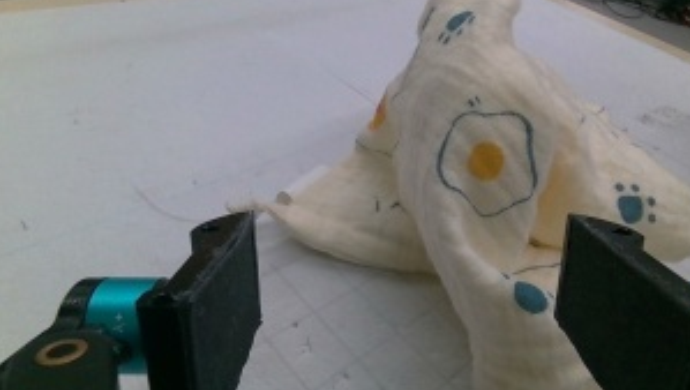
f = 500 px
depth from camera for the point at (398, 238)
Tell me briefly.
The point at (398, 238) is at a depth of 7.7 inches.

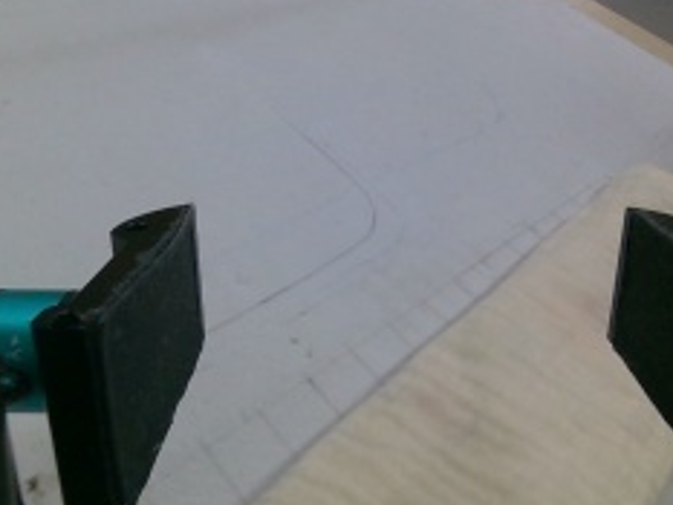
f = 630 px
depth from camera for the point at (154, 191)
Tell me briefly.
The point at (154, 191) is at a depth of 9.6 inches.

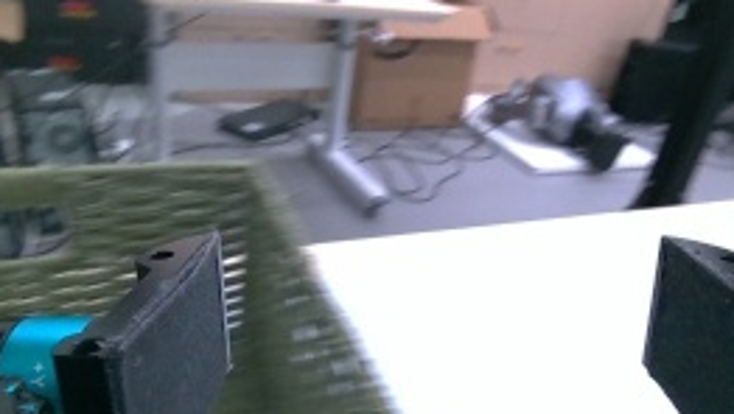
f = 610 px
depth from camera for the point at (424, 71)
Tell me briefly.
The point at (424, 71) is at a depth of 101.7 inches.

